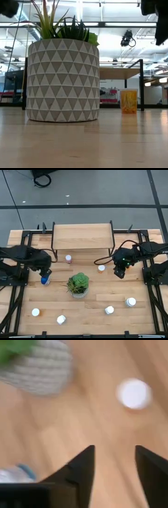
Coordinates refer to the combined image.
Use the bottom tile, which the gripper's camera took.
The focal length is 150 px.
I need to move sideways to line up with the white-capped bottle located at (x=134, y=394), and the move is 3.6 cm to the right.
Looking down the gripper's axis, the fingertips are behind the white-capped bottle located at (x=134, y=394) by 13.2 cm.
